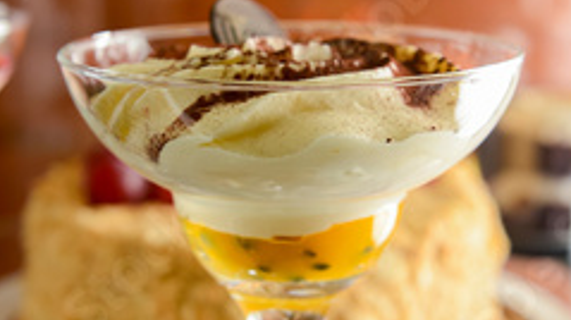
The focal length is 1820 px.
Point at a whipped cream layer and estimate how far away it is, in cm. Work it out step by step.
Pixel: (287, 130)
Edge pixels: (96, 130), (483, 125)
Size in pixels = √((483 - 96)² + (130 - 125)²) = 387 px
Physical size ≈ 9.7 cm
Distance = focal length · physical size / size in pixels = 1820 · 9.7 / 387 = 45.6 cm
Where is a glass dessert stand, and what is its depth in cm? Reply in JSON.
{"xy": [285, 261], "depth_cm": 49.1}
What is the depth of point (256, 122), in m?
0.446
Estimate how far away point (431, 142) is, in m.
0.457
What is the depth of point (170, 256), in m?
0.682
